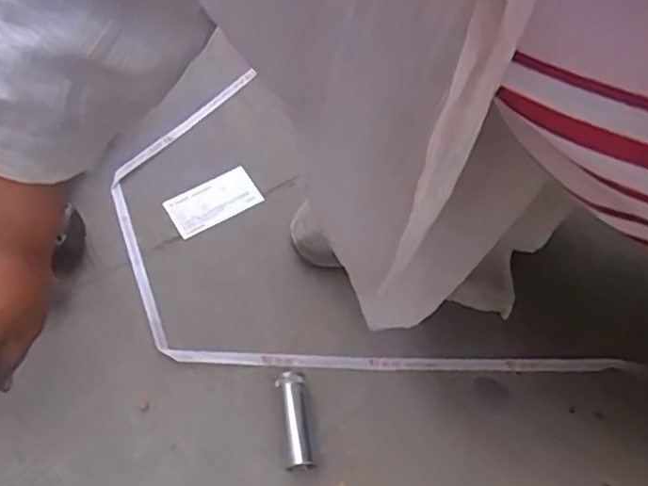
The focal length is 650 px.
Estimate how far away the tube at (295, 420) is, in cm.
53.2
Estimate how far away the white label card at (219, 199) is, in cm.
64.9
